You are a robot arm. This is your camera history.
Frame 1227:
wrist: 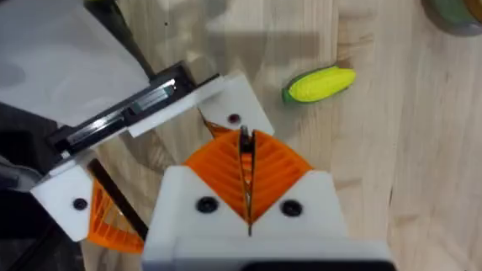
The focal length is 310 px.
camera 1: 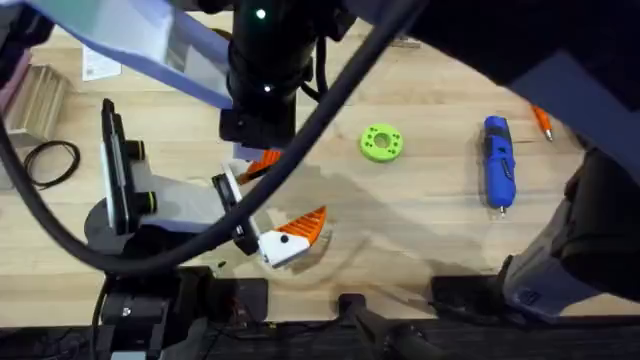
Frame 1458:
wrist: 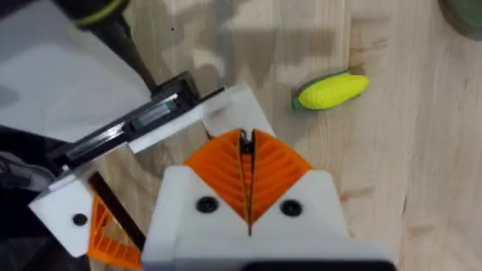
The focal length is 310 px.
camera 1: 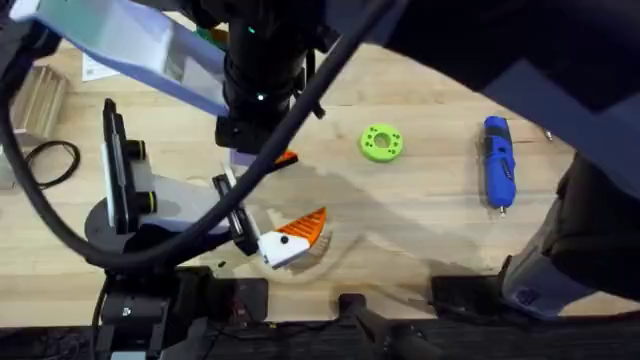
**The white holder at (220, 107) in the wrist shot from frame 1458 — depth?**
approx. 20.0 centimetres

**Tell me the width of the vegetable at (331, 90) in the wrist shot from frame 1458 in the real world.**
approx. 3.6 centimetres

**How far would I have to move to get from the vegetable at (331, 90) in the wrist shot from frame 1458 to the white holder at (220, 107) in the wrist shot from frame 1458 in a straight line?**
approx. 19.3 centimetres

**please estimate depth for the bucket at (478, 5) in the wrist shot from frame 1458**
approx. 29.6 centimetres

